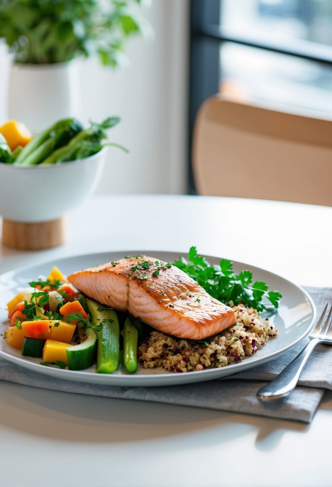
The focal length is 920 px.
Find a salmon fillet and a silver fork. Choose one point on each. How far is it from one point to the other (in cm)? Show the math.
Salmon fillet: at (155, 296), depth: about 77.9 cm
Silver fork: at (298, 363), depth: about 73.7 cm
Gap in the image plane: about 12.5 cm
Depth gap = 77.9 - 73.7 = 4.2 cm
Straight-line distance = sqrt(gap in the image plane^2 + depth gap^2) = sqrt(12.5^2 + 4.2^2) = 13.2 cm
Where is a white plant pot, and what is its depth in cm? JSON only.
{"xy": [44, 94], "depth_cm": 152.3}
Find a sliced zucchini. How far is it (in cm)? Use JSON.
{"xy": [106, 337], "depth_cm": 75.5}
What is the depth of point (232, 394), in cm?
72.5
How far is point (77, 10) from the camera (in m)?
1.538
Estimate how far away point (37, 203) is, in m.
1.005
